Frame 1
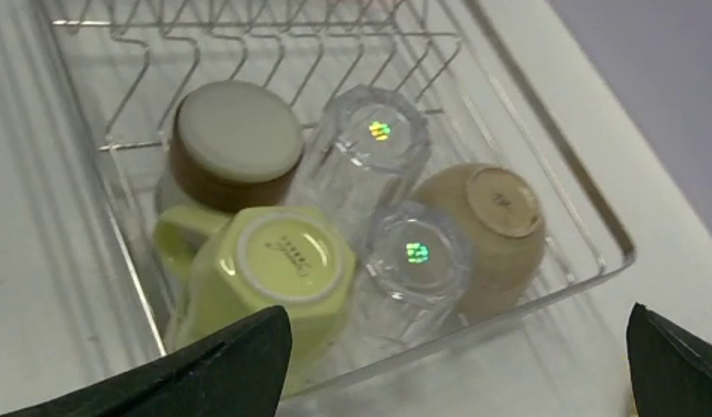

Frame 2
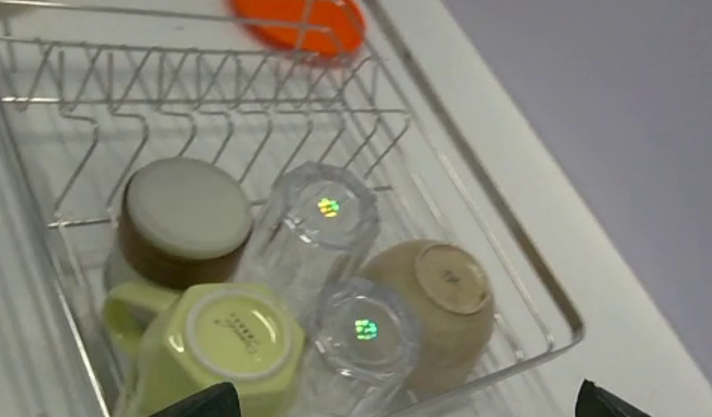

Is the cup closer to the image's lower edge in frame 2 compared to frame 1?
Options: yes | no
yes
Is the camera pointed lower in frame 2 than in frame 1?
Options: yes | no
no
